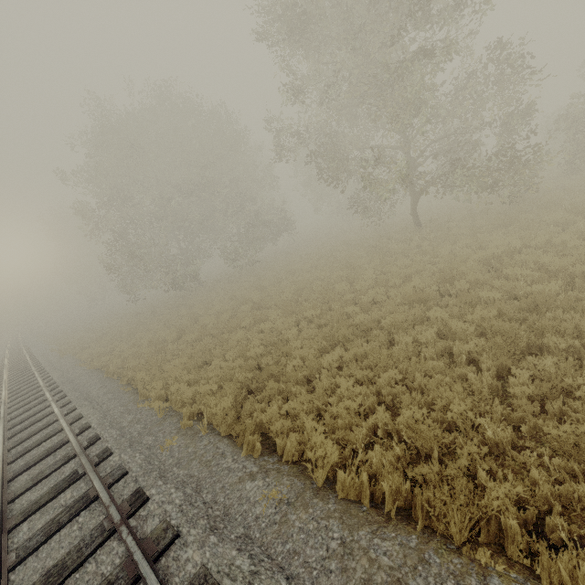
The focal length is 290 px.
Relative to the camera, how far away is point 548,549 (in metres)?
3.22

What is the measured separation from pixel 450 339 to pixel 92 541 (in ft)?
26.7

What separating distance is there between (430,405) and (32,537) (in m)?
7.56

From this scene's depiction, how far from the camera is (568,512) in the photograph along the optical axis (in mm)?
3441

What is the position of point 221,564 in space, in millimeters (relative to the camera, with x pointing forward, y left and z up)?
(3643, 882, -3386)

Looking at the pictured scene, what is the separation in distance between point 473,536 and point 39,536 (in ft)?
22.7

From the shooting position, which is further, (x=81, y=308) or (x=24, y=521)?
(x=81, y=308)

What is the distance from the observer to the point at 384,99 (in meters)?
13.7

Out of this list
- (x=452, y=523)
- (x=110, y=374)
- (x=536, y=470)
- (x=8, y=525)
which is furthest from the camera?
(x=110, y=374)

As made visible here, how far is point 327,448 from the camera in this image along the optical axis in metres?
4.66

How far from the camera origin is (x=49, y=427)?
9.70 metres

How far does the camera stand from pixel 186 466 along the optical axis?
5746 millimetres

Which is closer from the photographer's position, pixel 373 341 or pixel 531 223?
pixel 373 341

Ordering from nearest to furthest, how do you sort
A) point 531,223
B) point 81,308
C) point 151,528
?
point 151,528, point 531,223, point 81,308

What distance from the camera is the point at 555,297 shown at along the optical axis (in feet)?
22.5

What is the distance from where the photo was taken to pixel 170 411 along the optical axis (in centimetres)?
824

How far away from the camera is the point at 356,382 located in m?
7.14

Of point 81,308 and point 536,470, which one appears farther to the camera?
point 81,308

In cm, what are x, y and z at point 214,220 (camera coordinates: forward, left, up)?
(2753, 736, 675)

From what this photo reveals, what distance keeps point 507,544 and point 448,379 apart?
109 inches

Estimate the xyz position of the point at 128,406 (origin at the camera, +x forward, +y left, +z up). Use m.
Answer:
(9.37, 5.25, -3.64)

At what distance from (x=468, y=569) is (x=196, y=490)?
4.11m

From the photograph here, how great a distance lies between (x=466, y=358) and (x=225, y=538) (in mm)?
5548
